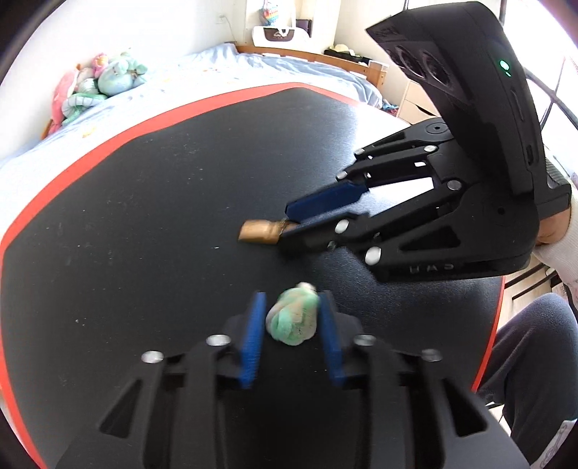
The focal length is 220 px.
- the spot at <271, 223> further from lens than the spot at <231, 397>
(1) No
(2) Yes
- 2
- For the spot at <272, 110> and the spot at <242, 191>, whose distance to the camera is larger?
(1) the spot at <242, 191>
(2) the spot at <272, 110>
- 2
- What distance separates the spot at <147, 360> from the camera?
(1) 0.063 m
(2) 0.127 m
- 1
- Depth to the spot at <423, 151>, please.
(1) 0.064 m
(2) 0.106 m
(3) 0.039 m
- 2
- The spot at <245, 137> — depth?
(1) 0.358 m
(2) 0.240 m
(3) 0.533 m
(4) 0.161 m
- 2
